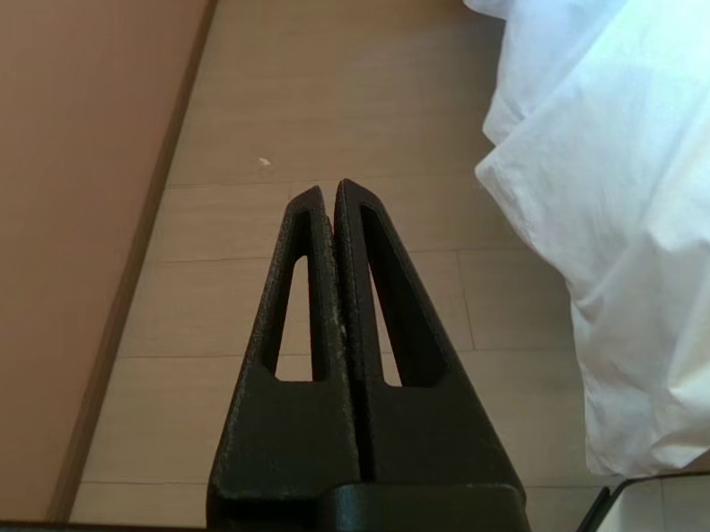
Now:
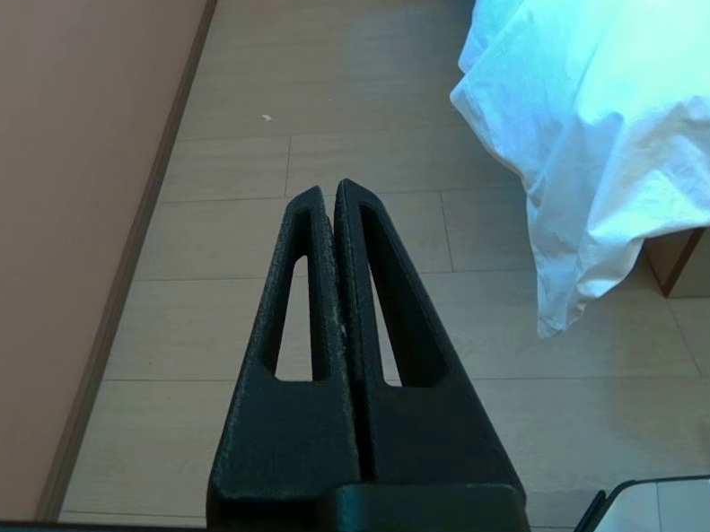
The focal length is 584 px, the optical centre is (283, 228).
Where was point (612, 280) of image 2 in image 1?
[699, 447]
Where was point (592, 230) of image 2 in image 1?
[674, 387]
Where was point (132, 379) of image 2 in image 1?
[114, 481]
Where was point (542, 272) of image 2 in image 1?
[593, 397]
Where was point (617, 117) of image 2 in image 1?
[707, 247]
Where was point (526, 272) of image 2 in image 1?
[561, 357]
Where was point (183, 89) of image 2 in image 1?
[174, 129]
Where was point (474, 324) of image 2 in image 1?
[501, 417]
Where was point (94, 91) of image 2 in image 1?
[69, 153]
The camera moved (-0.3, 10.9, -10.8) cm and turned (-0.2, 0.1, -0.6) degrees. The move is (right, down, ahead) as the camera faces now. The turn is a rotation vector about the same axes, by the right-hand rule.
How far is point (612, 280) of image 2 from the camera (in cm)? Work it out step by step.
Same point in image 1: (699, 447)
Lens distortion: small
Corrected for the turn = (699, 447) rotated by (0.2, -0.1, 0.6) degrees = (695, 449)
Disparity in y = 449 - 280 = 169 px
Pixels from centre = 449 - 228 = 221 px
Depth = (focal length * move down - pixels from centre * move ahead) / disparity = (584 * 10.9 - 221 * (-10.8)) / 169 = (6365.6 - (-2386.8)) / 169 = 8752.4 / 169 = 51.8 cm
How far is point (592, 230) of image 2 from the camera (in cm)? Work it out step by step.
Same point in image 1: (674, 387)
Lens distortion: small
Corrected for the turn = (674, 387) rotated by (0.2, -0.1, 0.6) degrees = (670, 389)
Disparity in y = 389 - 230 = 159 px
Pixels from centre = 389 - 228 = 161 px
Depth = (focal length * move down - pixels from centre * move ahead) / disparity = (584 * 10.9 - 161 * (-10.8)) / 159 = (6365.6 - (-1738.8)) / 159 = 8104.4 / 159 = 51.0 cm
